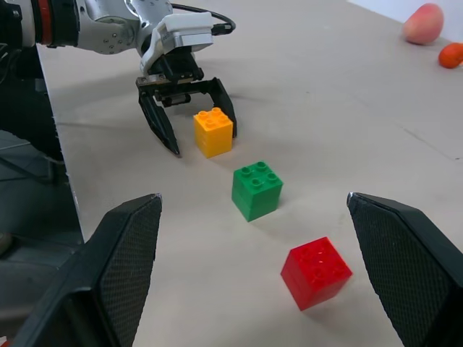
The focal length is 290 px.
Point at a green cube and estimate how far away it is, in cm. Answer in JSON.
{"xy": [256, 189], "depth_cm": 23.0}
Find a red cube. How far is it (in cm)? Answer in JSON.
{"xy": [315, 272], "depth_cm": 18.2}
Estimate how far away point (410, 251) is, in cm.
6.8
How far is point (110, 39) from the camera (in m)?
0.304
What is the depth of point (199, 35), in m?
0.258
